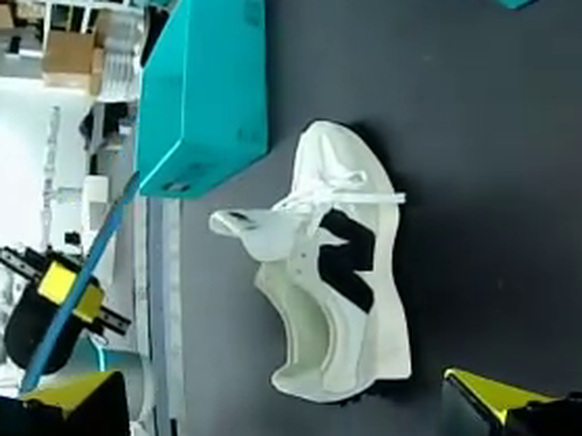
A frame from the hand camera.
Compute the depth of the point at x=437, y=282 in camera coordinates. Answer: 37.3 cm.
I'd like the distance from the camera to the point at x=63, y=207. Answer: 383.5 cm.
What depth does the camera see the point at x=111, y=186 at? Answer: 234.4 cm.
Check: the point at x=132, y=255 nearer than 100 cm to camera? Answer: No.
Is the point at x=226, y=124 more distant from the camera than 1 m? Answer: No.
